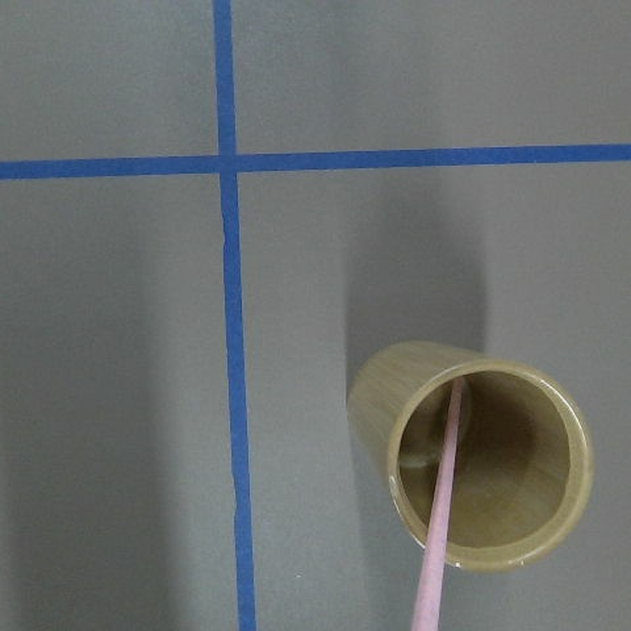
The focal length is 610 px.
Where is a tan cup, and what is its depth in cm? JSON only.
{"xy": [525, 463], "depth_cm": 27.7}
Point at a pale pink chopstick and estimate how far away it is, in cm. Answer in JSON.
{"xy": [429, 594], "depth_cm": 19.9}
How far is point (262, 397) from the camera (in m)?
0.35
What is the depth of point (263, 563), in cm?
35.6
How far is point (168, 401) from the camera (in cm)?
35.0
